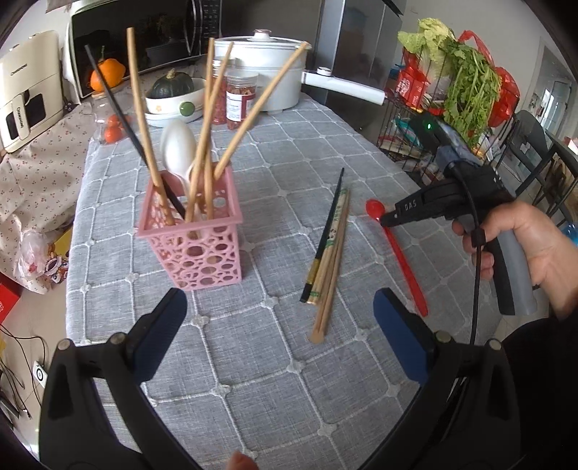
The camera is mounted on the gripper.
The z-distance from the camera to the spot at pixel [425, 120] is 6.1in.
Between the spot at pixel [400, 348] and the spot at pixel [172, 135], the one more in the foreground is the spot at pixel [400, 348].
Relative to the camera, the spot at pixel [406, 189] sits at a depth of 13.5in.
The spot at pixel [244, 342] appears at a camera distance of 7.1in.
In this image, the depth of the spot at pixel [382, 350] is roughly 7.0in.
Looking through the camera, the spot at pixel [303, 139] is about 16.1in away.
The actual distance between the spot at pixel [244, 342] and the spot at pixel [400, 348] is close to 5.8in.
